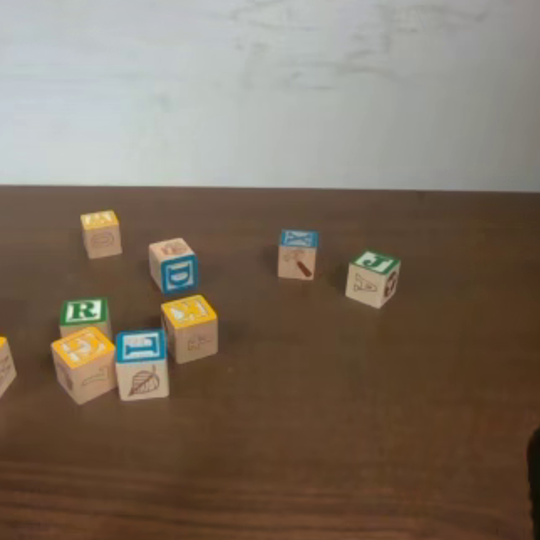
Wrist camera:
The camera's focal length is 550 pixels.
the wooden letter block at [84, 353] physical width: 39 mm
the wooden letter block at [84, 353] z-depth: 333 mm
